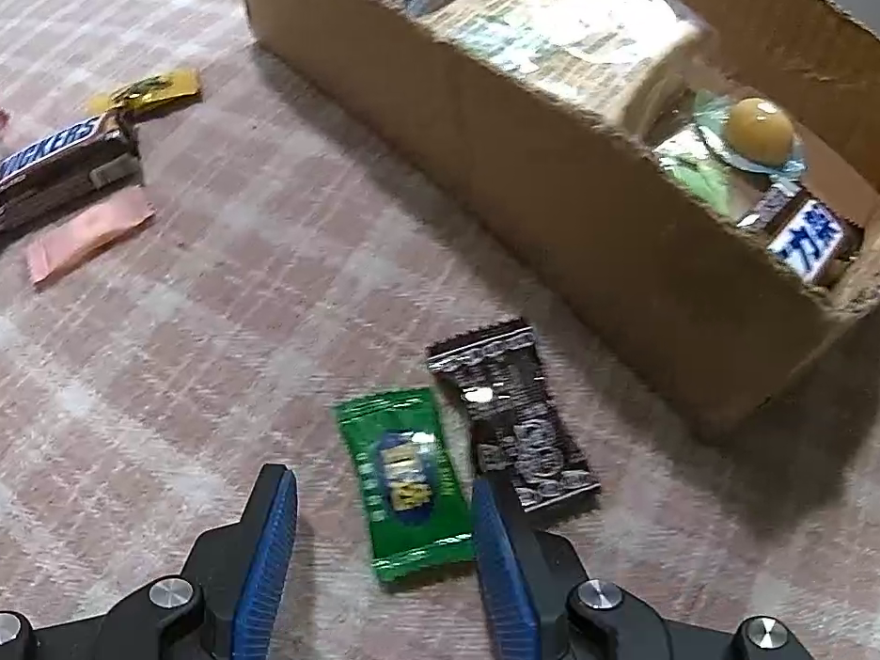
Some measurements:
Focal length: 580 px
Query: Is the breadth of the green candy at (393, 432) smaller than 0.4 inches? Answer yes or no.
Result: no
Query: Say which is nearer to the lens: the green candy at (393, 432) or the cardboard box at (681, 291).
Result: the cardboard box
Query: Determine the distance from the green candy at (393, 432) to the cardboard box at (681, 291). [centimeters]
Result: ~7.1 centimeters
